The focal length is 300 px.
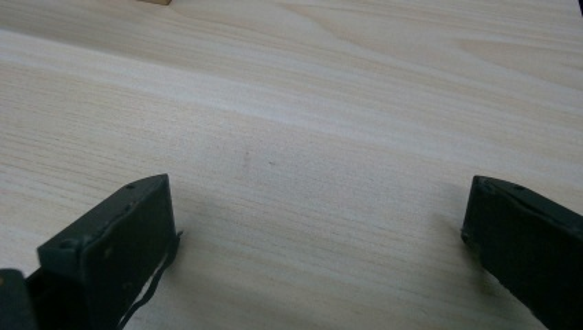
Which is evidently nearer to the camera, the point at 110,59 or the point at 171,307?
the point at 171,307

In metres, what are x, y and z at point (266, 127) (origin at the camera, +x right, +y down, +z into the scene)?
(-0.010, -0.015, 0.118)

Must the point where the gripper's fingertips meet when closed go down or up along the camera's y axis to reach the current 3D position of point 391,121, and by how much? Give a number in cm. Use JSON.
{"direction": "up", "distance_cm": 2.4}

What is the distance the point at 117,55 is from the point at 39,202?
71 mm

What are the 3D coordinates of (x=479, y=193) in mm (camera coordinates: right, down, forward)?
(50, 8, 78)

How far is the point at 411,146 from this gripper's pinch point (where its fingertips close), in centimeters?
4.0

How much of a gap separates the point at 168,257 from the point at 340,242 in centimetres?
5.5

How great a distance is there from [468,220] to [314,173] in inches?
1.98

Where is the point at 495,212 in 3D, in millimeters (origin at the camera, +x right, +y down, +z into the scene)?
(51, 12, 74)

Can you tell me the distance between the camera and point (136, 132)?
11.7 cm

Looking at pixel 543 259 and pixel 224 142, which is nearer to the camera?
pixel 543 259

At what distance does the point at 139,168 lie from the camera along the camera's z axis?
0.361 ft

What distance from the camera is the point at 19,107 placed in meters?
0.122

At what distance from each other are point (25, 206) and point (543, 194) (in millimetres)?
182

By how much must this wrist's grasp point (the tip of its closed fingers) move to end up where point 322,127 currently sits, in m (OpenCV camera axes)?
(0.004, -0.021, 0.005)

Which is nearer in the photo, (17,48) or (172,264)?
(172,264)

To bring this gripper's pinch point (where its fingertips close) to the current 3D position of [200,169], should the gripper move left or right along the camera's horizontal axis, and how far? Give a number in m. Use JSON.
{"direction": "left", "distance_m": 0.042}

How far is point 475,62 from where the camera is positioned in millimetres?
133

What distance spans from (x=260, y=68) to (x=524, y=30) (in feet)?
0.419

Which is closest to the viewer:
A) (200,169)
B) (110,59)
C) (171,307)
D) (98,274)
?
(98,274)

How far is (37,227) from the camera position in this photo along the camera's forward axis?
0.100 m

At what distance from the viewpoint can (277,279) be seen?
9.3cm

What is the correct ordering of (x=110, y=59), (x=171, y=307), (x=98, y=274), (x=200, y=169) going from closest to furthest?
1. (x=98, y=274)
2. (x=171, y=307)
3. (x=200, y=169)
4. (x=110, y=59)

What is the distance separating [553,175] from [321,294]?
0.095m

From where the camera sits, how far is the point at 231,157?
0.112 metres

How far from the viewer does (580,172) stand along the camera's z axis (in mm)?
109

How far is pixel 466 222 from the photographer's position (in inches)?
3.46
